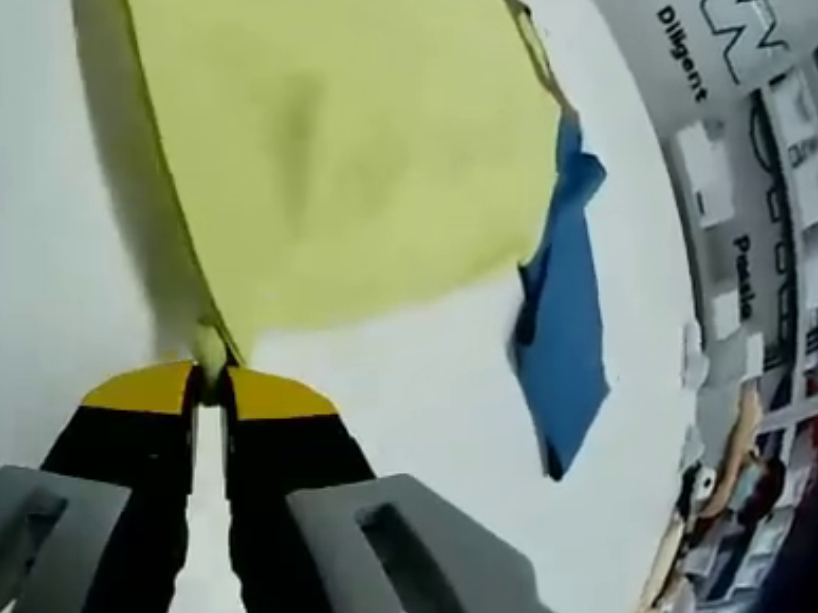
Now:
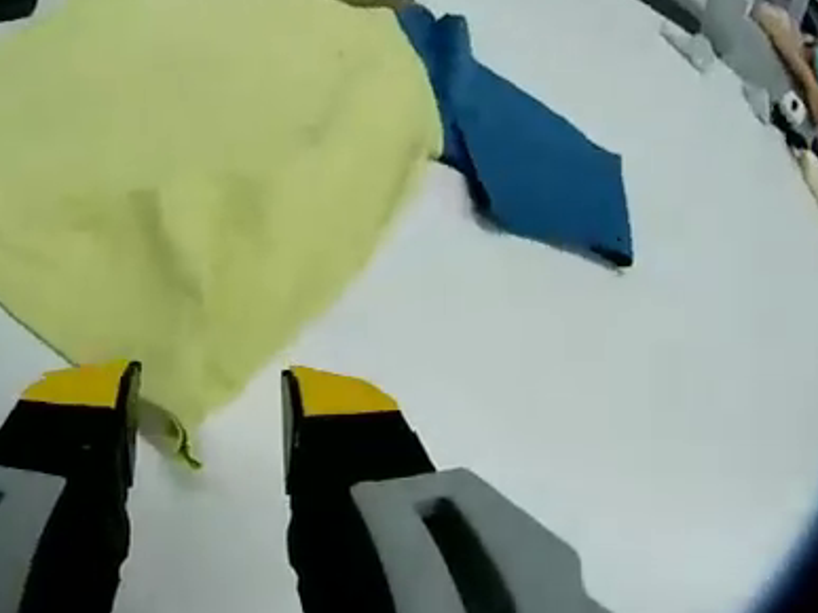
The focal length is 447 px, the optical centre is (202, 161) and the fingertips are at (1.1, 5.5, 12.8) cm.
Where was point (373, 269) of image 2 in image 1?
[430, 312]
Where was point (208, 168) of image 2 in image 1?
[368, 108]
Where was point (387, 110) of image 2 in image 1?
[514, 193]
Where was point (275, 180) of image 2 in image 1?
[412, 166]
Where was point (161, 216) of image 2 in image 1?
[317, 111]
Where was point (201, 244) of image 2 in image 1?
[333, 163]
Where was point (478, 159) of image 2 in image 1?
[543, 297]
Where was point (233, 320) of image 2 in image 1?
[322, 252]
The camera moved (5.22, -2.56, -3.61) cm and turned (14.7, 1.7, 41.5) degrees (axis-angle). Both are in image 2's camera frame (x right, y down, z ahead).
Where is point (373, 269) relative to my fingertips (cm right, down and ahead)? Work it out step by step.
Same point in image 1: (430, 312)
Lens distortion: too large to triangulate
Estimated depth ~ 20.8 cm
Right of the camera ~ 8.5 cm
Down from the camera ~ 5.4 cm
From the fingertips = (right, down, depth) - fingertips = (8.5, 5.4, 20.8) - (1.1, 5.5, 12.8) = (7.4, -0.1, 8.0) cm
Is that point where the fingertips would close? no
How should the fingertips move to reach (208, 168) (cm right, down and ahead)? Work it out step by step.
Same point in image 1: (368, 108)
Lens distortion: small
With the camera's turn undone = (368, 108) rotated by (-14.7, -1.7, -41.5) degrees = (315, 124)
Shift in x = 315 - 208 = 107 px
Pixels from centre = 315 - 202 = 113 px
Depth = (focal length * move right - pixels from centre * move ahead) / shift = (447 * 5.22 - 113 * (-3.61)) / 107 = (2333.34 - (-407.93)) / 107 = 2741.27 / 107 = 25.6 cm
Right of the camera = (x - centre x) * depth / focal length = (208 - 202) * 25.6 / 447 = 0.3 cm
Down from the camera = (y - centre y) * depth / focal length = (168 - 161) * 25.6 / 447 = 0.4 cm
From the fingertips = (right, down, depth) - fingertips = (0.3, 0.4, 25.6) - (1.1, 5.5, 12.8) = (-0.8, -5.1, 12.8) cm
Is that point where the fingertips would close? no
